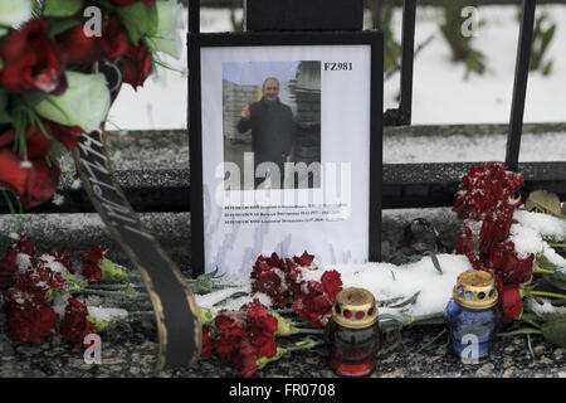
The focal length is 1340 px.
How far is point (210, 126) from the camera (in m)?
1.746
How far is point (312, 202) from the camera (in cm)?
177.5
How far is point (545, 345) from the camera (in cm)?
167.8
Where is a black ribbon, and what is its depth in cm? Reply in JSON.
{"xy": [141, 247], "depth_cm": 155.8}
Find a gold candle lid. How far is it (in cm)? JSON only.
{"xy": [476, 290], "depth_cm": 159.0}
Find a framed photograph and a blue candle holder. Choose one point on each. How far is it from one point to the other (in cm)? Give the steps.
Framed photograph: at (284, 147), depth ≈ 176.4 cm
Blue candle holder: at (473, 316), depth ≈ 160.7 cm
Offset in the image plane ≈ 30.8 cm
Depth offset = 176.4 − 160.7 = 15.7 cm
Total distance = √(offset in the image plane² + depth offset²) = √(30.8² + 15.7²) = 34.6 cm
